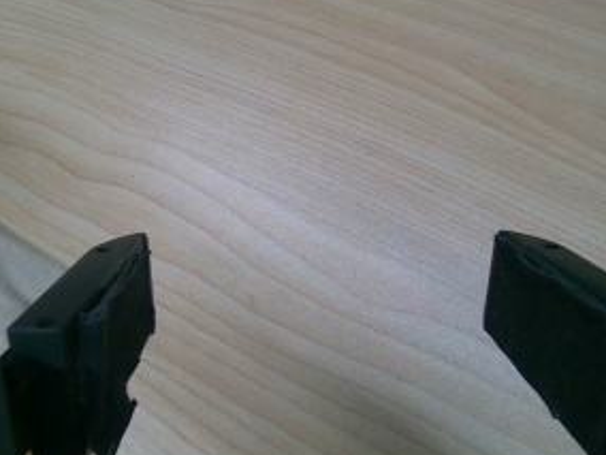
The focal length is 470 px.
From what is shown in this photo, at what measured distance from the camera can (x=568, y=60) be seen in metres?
0.205

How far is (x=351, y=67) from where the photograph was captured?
212mm

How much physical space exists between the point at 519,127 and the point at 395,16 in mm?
83

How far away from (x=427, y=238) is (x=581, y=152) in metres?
0.071

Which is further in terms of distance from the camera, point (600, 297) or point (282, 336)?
point (282, 336)

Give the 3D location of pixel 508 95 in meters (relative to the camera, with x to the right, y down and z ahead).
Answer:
(0.086, -0.056, 0.198)

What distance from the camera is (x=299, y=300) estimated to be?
0.160 meters

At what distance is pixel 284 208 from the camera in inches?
7.01

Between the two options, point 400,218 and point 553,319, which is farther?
point 400,218

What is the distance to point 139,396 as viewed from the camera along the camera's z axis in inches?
5.80

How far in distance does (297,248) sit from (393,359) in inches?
1.98

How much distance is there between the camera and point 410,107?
19.8cm

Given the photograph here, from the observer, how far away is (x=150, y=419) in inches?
5.66

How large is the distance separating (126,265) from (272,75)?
15.1 cm

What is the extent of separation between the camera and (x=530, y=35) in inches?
8.43

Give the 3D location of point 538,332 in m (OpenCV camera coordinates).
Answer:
(0.041, 0.018, 0.084)

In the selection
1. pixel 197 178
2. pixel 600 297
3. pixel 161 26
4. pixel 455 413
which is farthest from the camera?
pixel 161 26

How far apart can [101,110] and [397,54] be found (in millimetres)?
139

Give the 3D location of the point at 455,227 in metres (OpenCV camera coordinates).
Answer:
(0.055, 0.000, 0.171)

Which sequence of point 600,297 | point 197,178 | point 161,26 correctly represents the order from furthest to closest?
1. point 161,26
2. point 197,178
3. point 600,297

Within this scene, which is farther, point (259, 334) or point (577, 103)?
point (577, 103)

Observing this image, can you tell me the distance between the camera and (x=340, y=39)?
22.1 cm

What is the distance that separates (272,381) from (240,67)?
143mm
